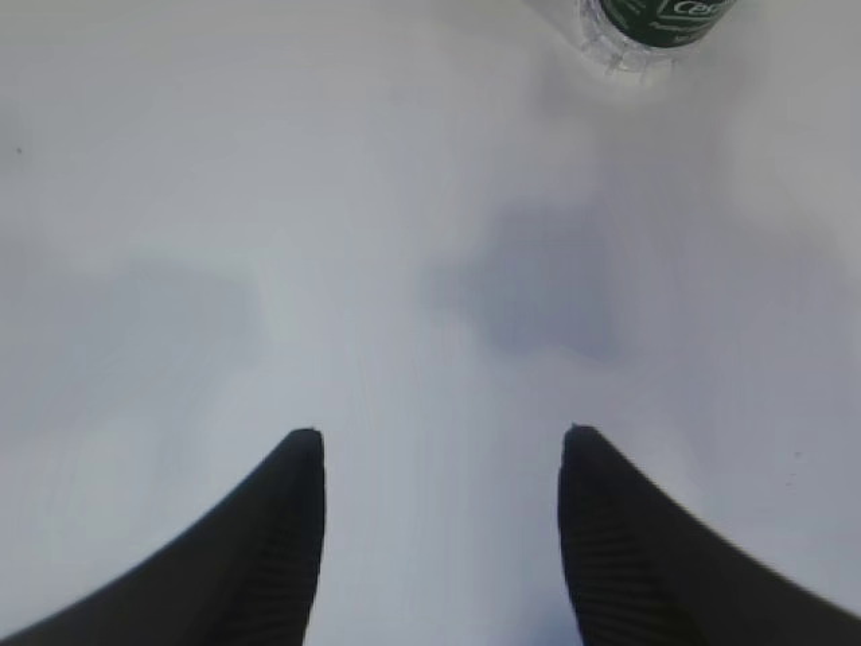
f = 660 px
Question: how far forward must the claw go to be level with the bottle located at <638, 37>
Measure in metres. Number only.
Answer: 0.203

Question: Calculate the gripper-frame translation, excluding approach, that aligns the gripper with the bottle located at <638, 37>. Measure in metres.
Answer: right: 0.084 and up: 0.076

